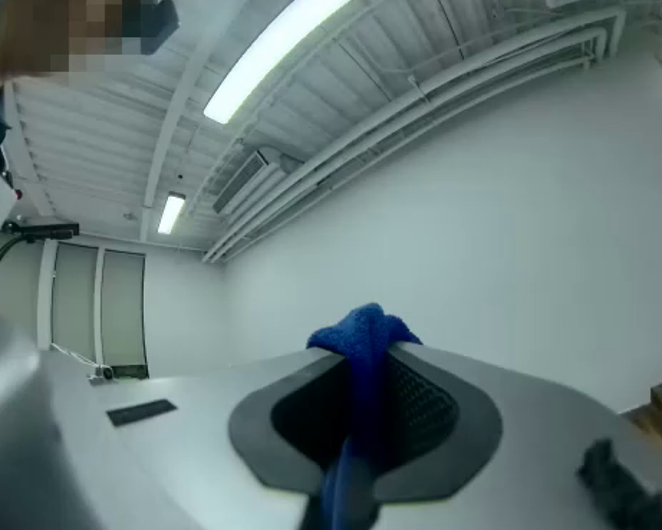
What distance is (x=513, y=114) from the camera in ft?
3.31

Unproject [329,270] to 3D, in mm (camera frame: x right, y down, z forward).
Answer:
(-16, 58, 2163)

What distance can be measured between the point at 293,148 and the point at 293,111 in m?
0.46

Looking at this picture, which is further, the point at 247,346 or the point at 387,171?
the point at 247,346

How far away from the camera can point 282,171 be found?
1.95m

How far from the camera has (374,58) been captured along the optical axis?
1.11m

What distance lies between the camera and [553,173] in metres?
0.87

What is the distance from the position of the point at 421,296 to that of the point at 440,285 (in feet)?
0.56

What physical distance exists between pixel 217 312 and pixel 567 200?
14.906 feet

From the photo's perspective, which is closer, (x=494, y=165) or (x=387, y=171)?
(x=494, y=165)

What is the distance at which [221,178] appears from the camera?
2.22 meters

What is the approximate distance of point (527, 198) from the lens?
101.0 cm

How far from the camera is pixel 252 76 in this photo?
0.93 metres

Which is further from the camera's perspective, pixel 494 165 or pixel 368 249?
pixel 368 249

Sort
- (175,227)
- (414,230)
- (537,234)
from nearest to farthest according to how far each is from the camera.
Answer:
(537,234), (414,230), (175,227)

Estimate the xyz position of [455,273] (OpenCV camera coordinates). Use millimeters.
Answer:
(867, 79, 1356)

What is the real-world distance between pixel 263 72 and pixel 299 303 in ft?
6.97

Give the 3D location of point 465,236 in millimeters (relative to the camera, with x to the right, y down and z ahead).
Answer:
(937, -184, 1309)

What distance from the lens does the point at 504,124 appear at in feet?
3.50

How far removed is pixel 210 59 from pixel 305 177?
50.25 inches

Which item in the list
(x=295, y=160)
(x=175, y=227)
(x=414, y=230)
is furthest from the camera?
(x=175, y=227)

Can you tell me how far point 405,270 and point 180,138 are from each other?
2254 millimetres

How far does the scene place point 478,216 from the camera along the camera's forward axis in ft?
4.08
